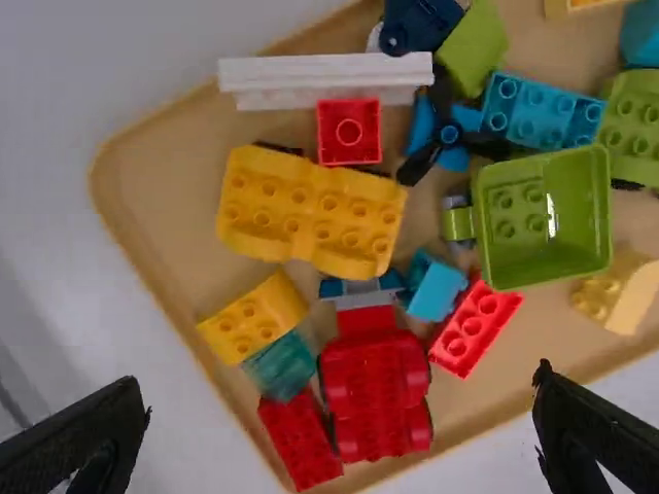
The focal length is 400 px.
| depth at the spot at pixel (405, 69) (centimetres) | 18.6 |
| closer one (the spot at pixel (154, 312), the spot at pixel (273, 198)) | spot at pixel (273, 198) |
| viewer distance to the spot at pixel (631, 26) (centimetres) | 21.5 |
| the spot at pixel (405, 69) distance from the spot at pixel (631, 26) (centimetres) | 13.6 |
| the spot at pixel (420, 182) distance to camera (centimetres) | 23.6 |
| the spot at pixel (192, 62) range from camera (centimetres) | 21.9 |
